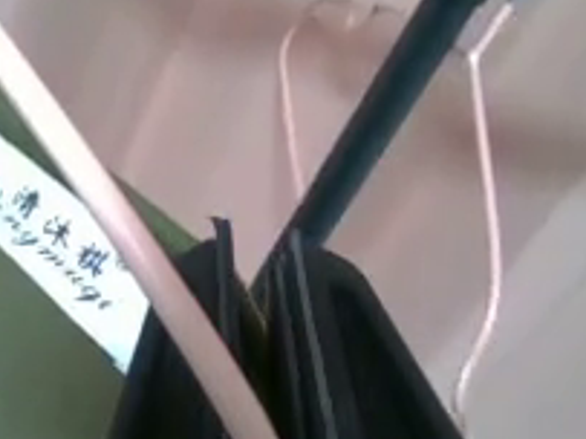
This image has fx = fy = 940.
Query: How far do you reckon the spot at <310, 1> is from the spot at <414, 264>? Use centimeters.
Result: 24 cm.
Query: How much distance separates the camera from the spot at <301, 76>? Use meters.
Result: 0.61 m.
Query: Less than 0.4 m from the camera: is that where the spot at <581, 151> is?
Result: No.
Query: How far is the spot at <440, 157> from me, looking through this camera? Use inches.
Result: 27 in.
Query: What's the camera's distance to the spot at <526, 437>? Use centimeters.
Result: 88 cm.
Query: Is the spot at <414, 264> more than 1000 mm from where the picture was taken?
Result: No.
